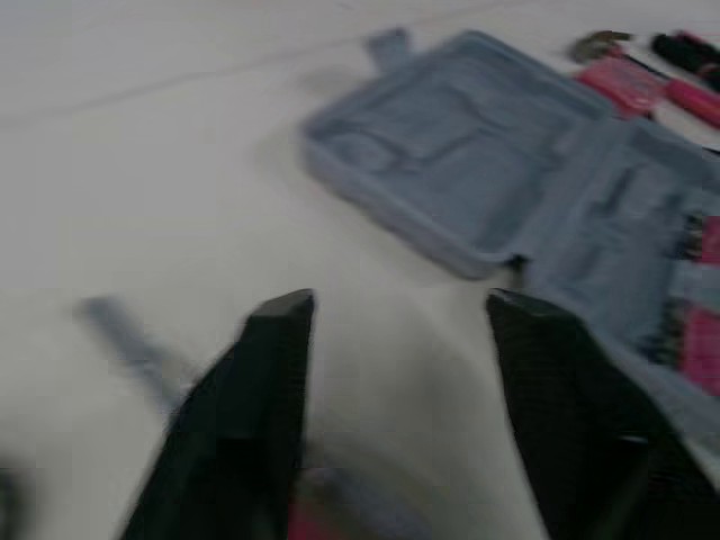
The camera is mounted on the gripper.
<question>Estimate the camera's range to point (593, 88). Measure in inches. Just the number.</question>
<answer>13.1</answer>
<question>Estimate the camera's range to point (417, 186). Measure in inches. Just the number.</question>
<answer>9.3</answer>
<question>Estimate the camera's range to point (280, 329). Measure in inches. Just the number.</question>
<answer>2.9</answer>
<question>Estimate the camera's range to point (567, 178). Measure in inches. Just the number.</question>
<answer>9.2</answer>
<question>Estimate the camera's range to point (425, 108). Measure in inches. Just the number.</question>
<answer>11.1</answer>
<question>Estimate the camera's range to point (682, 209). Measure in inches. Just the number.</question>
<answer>10.5</answer>
